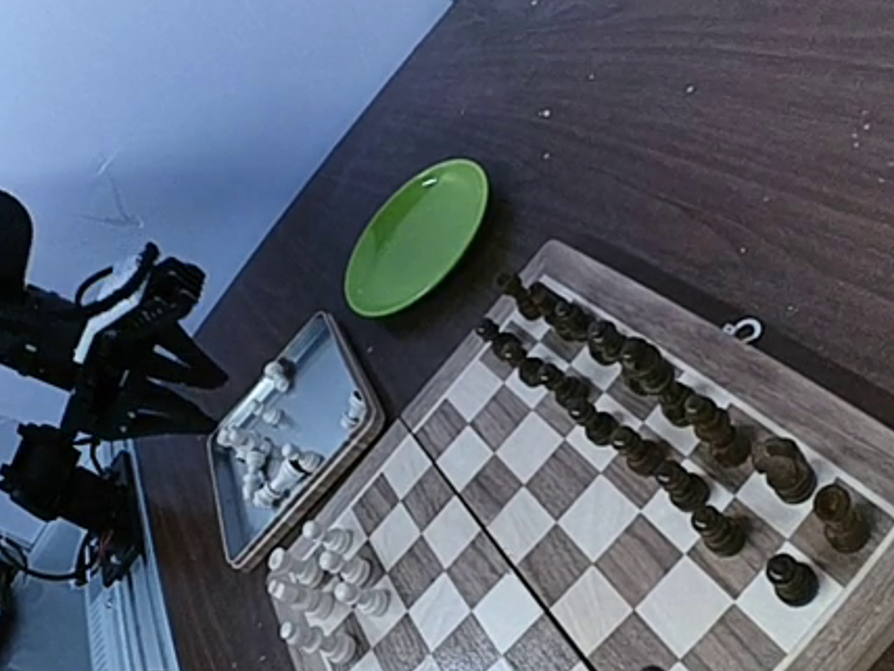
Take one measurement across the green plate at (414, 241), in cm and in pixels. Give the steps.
Physical size ~ 14.9 cm
Edges: (350, 304), (482, 172)
Size in pixels = sqrt((482 - 350)**2 + (304 - 172)**2) = 187 px
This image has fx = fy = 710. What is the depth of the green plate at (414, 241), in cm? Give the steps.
Distance = focal length * physical size / size in pixels = 710 * 14.9 / 187 = 56.6 cm
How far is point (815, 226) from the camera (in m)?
0.309
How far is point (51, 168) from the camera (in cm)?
77.8
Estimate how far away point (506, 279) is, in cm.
38.3
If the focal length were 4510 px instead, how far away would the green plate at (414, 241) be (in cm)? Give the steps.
Distance = focal length * physical size / size in pixels = 4510 * 14.9 / 187 = 359.4 cm
